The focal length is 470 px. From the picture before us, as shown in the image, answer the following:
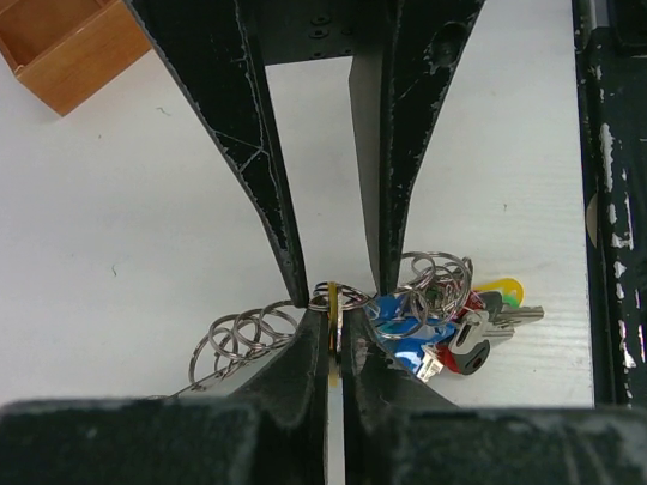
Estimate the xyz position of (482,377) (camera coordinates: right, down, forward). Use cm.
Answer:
(8.5, 7.2, 24.4)

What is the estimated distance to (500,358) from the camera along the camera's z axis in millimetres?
246

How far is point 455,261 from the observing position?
0.848 feet

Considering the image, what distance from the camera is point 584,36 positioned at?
1.014 feet

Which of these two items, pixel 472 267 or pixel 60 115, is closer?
pixel 472 267

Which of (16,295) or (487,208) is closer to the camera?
(487,208)

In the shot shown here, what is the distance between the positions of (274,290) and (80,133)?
233 millimetres

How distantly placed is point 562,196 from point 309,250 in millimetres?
157

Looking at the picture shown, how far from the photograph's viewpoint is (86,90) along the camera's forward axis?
0.407 m

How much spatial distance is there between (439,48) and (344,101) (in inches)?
9.97

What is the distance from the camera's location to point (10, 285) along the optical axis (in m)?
0.354

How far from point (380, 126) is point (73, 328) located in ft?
0.973

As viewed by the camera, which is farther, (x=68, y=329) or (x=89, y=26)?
(x=89, y=26)

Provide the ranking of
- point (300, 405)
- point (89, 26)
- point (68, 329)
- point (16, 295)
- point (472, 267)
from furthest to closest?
point (89, 26), point (16, 295), point (68, 329), point (472, 267), point (300, 405)

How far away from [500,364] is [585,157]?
0.451 feet

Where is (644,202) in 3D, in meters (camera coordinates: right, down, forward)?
(0.181, -0.022, 0.254)

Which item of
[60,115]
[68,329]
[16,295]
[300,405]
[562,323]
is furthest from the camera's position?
[60,115]

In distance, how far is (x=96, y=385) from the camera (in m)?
0.303

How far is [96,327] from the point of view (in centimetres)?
32.0

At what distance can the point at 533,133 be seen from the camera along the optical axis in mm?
291

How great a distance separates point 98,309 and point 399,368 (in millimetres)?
289

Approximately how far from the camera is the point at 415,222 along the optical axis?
28.9 centimetres

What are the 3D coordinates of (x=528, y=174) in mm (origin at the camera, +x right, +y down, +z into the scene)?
(126, -42, 282)
